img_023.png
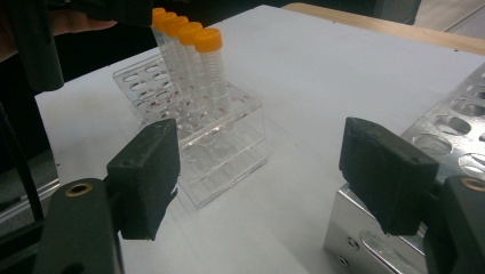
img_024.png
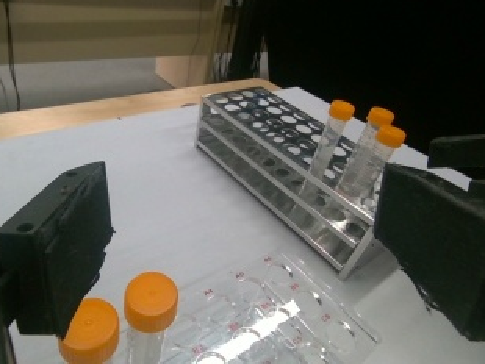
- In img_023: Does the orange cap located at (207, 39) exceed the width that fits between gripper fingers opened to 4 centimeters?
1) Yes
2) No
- 2)
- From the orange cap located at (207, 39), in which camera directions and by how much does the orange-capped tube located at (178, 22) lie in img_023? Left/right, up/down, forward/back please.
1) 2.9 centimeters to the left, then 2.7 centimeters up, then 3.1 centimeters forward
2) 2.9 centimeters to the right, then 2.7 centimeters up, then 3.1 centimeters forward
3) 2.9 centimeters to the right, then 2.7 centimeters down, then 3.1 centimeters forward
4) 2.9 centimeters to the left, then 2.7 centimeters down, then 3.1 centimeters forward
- 1)
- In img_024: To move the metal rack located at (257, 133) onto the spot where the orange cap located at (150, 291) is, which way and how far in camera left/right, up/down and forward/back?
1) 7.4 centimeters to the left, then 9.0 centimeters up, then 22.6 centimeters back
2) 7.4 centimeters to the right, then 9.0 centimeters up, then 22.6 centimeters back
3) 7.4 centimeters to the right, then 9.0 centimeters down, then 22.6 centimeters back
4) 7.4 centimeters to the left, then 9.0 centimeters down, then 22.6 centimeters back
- 4)
